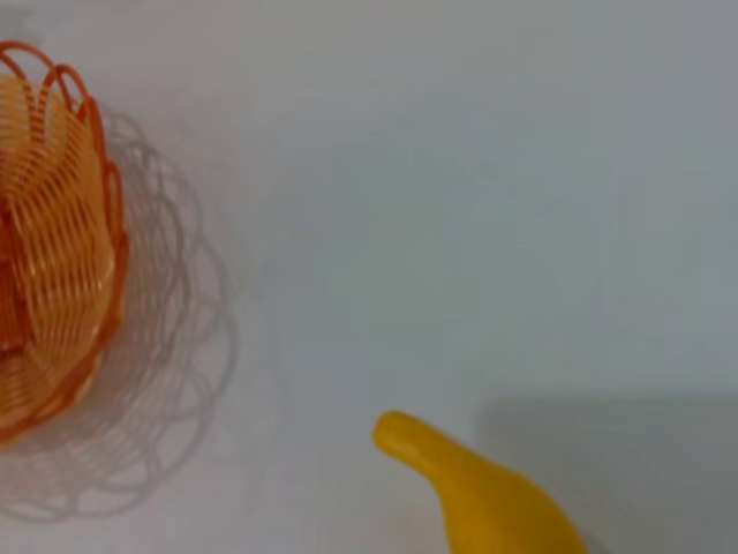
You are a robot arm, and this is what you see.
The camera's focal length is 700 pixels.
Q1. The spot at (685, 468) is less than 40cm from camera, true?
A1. yes

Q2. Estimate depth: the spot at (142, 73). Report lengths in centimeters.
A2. 34.5cm

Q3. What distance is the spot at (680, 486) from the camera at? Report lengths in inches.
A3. 8.7in

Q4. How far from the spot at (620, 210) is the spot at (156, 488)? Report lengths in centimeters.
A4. 20.1cm

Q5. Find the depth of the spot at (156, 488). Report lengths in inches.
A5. 9.3in

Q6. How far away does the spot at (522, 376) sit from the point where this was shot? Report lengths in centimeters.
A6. 24.5cm

